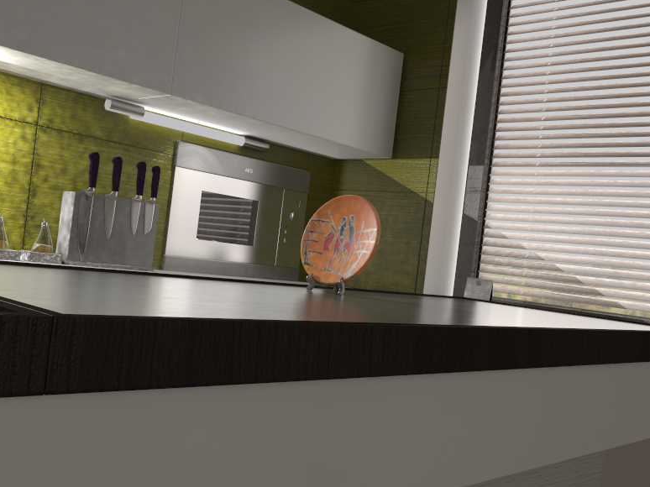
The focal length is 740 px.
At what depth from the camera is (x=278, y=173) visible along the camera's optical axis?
119 inches

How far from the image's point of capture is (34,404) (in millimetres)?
506

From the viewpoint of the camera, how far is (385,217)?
305cm

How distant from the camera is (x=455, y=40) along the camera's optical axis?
2915 millimetres

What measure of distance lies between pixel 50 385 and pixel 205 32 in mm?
2007

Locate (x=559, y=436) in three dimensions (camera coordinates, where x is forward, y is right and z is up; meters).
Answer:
(1.06, 0.34, -0.28)

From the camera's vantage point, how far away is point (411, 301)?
1.49 meters

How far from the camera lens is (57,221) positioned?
2.41 meters

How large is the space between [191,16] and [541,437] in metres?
1.77

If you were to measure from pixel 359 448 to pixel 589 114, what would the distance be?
2259 millimetres

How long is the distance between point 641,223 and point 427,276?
0.81 m

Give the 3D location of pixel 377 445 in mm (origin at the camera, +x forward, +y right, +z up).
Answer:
(766, 54, -210)

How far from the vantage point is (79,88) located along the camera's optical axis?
93.4 inches

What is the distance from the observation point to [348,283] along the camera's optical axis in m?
3.16

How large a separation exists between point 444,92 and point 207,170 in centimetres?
96

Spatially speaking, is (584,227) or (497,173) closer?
(497,173)

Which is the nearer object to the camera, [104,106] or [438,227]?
[104,106]

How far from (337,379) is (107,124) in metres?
2.01

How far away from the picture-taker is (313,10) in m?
3.13

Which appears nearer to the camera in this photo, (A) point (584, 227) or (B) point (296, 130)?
(B) point (296, 130)

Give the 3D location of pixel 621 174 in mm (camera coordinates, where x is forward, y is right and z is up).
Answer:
(2568, 1039, 243)

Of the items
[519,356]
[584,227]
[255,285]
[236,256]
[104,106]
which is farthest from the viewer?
[584,227]

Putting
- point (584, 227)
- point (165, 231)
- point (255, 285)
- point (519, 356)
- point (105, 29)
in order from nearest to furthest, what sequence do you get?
point (519, 356) < point (255, 285) < point (105, 29) < point (165, 231) < point (584, 227)
